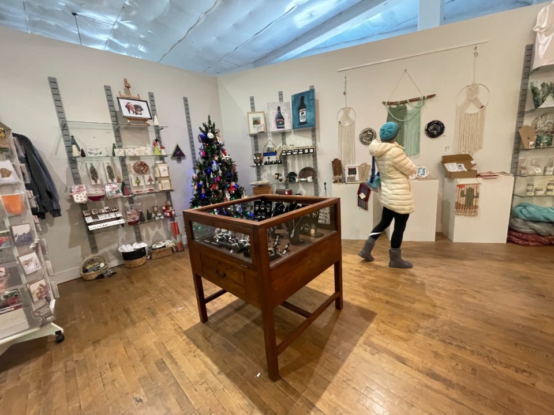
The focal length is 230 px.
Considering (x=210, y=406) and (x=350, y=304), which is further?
(x=350, y=304)

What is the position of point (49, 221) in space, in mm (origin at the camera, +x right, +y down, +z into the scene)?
(-2810, 168, 2791)

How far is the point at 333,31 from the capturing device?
4203mm

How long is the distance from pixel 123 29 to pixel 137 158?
201cm

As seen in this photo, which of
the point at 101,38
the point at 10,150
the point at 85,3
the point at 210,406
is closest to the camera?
the point at 210,406

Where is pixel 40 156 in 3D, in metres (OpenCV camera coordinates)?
(-2.77, -0.60, 2.64)

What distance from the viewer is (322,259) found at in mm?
1702

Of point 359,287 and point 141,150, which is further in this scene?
point 141,150

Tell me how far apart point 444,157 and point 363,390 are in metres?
3.32

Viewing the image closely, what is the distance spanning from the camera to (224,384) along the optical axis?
136 cm

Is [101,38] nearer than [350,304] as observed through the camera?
No

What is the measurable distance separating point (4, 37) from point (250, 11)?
2857mm

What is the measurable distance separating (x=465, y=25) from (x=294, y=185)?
3.18 m

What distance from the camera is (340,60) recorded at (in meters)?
3.56

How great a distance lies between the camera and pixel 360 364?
1.42 meters

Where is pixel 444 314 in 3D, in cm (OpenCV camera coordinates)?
(133, 86, 180)

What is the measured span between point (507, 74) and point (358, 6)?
7.73ft

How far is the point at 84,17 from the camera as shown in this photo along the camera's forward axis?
10.1 ft

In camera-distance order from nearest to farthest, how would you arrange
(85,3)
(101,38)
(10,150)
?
(10,150), (85,3), (101,38)

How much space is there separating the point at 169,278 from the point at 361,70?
4058 millimetres

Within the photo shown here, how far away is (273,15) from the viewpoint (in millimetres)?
3432

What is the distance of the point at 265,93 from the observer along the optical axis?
4.02 metres

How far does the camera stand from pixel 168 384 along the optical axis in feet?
4.56
